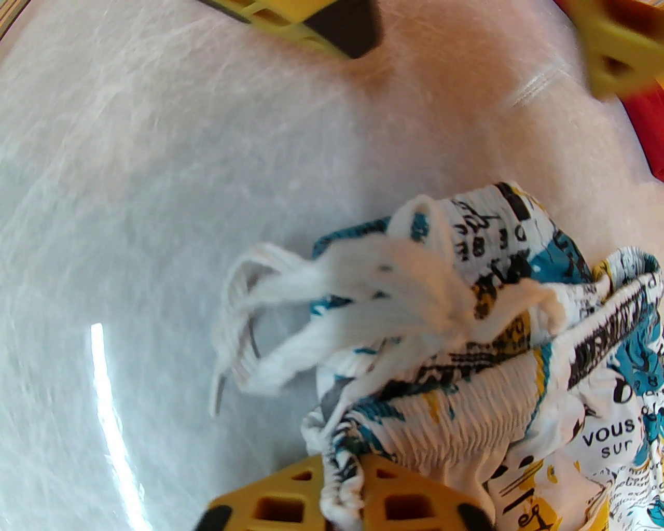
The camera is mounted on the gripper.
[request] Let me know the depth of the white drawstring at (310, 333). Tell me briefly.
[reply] Looks like 0.087 meters.
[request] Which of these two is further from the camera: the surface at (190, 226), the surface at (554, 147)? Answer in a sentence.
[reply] The surface at (554, 147) is the more distant one.
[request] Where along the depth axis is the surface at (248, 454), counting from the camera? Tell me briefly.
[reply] 0.094 meters or so.
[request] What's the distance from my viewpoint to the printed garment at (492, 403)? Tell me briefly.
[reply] Approximately 0.087 meters.
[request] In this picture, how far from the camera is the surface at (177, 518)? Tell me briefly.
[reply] Roughly 0.084 meters.
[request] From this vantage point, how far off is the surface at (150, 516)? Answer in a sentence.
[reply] I'd say 0.081 meters.
